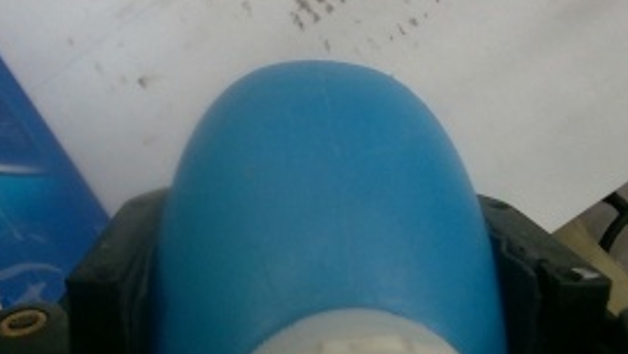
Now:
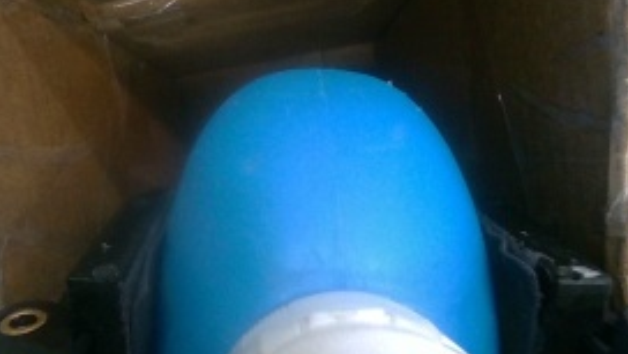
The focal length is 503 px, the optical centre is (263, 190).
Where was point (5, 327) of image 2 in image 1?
on the gripper
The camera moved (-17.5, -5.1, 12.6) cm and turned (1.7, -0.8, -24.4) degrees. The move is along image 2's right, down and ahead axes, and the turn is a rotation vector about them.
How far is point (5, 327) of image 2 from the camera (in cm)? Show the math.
Same point in image 1: it moves with the camera, so can't triangulate
Depth: about 6.5 cm
